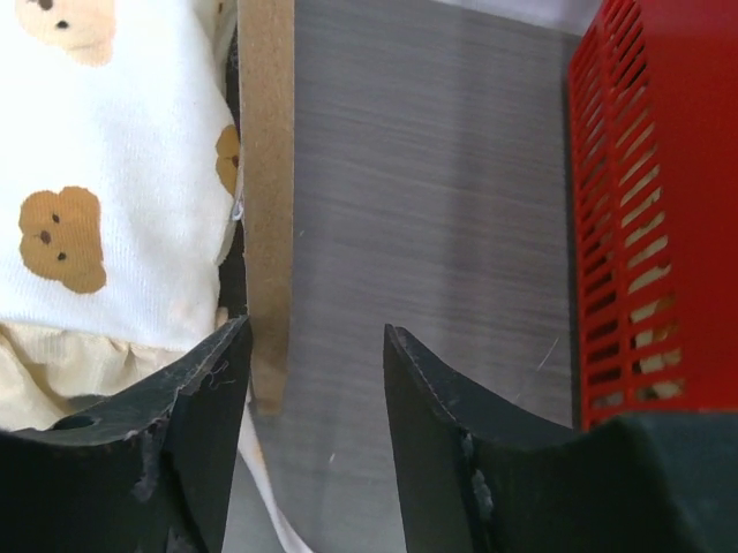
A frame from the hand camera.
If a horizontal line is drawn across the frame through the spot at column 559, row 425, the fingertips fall above it.
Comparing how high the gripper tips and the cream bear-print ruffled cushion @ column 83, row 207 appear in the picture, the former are lower.
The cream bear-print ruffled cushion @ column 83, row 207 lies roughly 127 mm from the fingertips.
